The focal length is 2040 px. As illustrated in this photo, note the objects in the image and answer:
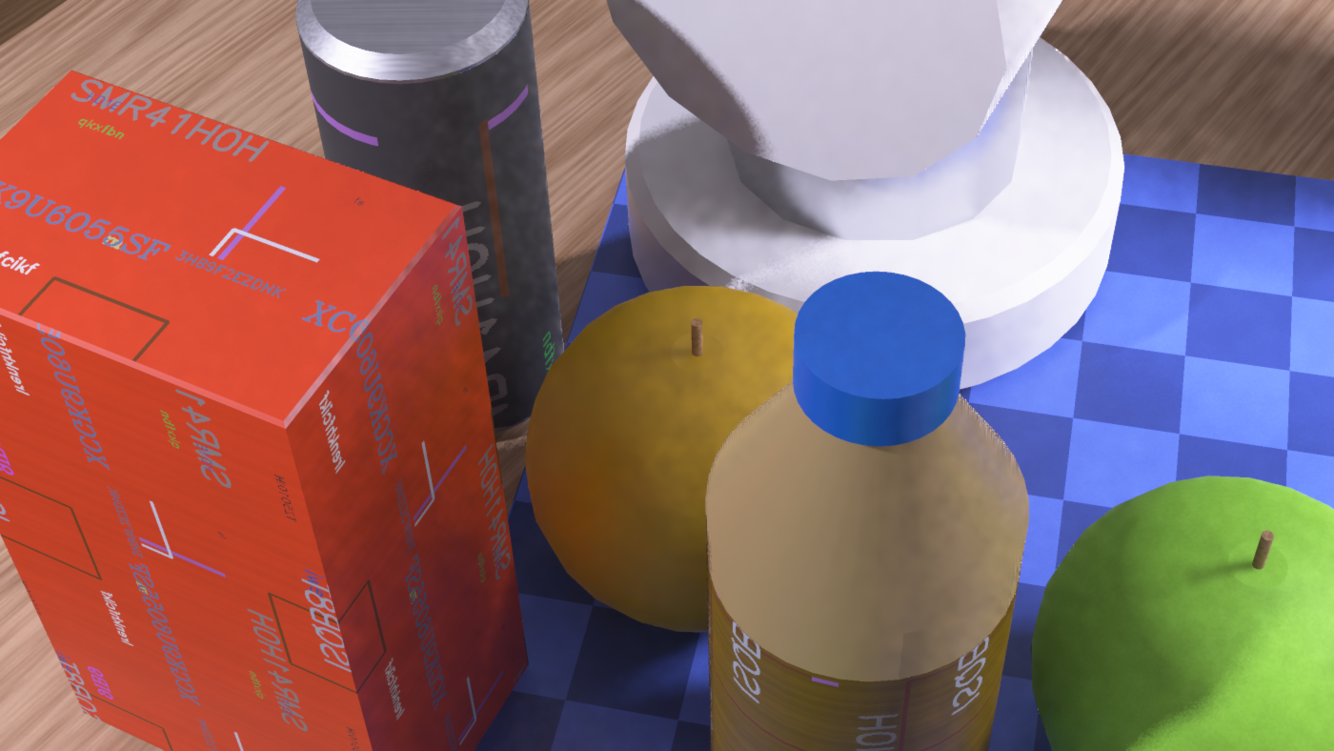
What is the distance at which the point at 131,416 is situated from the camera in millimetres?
371

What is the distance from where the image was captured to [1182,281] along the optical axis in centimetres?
57.9

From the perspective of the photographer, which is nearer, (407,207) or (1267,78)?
(407,207)

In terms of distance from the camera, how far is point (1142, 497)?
1.476 feet

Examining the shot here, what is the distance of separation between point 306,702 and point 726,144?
0.708 ft

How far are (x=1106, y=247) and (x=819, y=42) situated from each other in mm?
130

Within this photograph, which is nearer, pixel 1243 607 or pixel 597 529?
pixel 1243 607

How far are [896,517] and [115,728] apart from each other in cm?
22.5

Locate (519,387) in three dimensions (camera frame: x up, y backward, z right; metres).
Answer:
(-0.003, -0.536, -0.039)

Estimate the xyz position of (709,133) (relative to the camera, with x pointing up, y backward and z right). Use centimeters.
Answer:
(6.8, -57.3, 1.2)

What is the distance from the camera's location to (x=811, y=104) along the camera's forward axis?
0.489 m

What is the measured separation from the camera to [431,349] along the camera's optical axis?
0.390 meters

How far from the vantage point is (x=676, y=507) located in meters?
0.453

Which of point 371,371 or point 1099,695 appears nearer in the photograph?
point 371,371

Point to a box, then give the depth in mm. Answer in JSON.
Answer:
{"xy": [247, 436], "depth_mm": 356}

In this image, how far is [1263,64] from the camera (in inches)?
25.15

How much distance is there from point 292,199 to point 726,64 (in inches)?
5.76

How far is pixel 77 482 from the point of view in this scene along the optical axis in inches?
15.84
